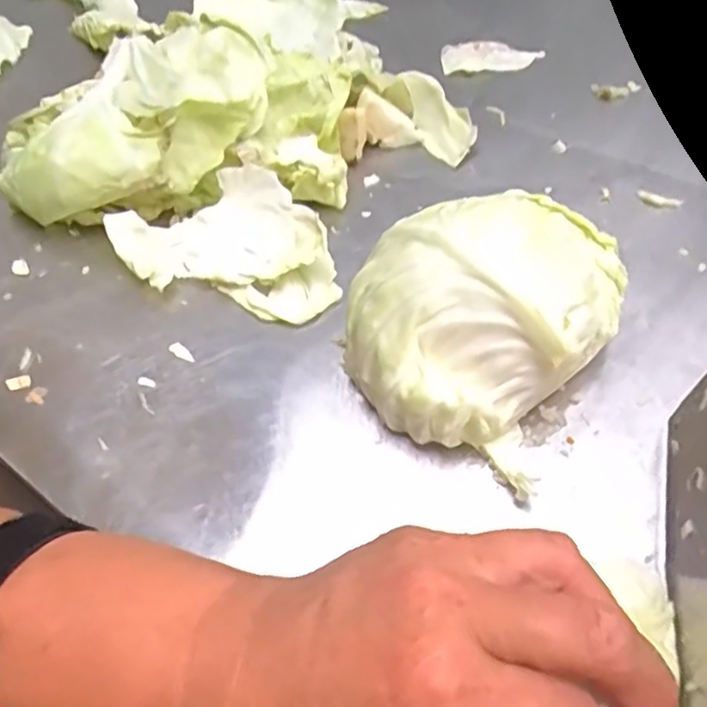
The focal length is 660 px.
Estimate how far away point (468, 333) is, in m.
0.26
